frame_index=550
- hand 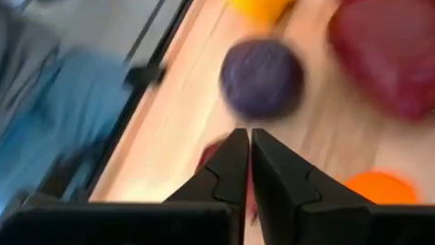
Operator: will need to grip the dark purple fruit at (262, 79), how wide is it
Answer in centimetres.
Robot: 5.6 cm.
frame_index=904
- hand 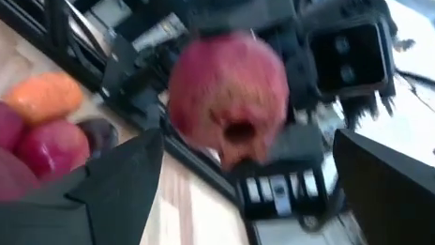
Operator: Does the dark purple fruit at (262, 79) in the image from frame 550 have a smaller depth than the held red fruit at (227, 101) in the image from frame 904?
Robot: No.
